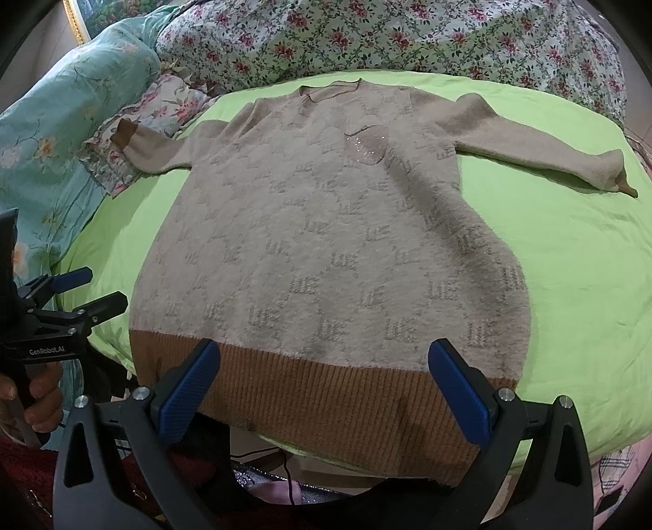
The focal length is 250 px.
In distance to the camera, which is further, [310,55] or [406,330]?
[310,55]

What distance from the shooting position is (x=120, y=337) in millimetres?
259

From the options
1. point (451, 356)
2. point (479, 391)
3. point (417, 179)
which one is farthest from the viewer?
point (417, 179)

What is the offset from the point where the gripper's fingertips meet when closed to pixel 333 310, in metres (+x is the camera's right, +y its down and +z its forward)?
(0.007, 0.000, 0.078)

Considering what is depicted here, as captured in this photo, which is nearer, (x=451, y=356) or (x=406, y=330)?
(x=451, y=356)

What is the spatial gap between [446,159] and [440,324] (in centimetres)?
21.6

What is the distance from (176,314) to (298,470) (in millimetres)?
790

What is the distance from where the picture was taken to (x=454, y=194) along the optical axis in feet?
0.628

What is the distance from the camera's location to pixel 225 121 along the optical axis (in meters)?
0.477

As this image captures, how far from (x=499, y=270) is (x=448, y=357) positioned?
9.7 centimetres

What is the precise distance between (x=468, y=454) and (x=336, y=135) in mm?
414

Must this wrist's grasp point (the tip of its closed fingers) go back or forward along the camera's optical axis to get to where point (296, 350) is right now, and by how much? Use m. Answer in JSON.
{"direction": "forward", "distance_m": 0.067}

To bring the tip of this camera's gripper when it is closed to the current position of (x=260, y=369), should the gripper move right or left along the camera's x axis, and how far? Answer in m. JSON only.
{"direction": "left", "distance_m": 0.054}

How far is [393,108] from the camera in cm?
36.8

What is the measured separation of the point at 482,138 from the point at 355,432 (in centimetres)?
40.2

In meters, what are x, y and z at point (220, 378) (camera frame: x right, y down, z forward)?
(-0.093, 0.102, 0.198)

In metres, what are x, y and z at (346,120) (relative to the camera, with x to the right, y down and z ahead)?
(0.040, -0.250, 0.375)

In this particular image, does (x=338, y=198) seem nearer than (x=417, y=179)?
No

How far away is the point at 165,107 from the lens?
0.506 m

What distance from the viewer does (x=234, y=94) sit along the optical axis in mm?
563

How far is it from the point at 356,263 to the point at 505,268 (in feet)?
0.424

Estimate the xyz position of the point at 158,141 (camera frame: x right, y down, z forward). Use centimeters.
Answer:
(-45.6, -34.8, 52.3)

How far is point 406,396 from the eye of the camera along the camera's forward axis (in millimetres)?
151

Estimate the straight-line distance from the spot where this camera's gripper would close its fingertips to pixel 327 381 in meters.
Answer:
0.070

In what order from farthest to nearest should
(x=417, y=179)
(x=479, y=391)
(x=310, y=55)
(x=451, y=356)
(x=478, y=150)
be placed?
(x=310, y=55), (x=478, y=150), (x=417, y=179), (x=451, y=356), (x=479, y=391)

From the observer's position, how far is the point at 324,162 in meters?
0.319

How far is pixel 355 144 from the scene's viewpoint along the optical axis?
1.084 ft
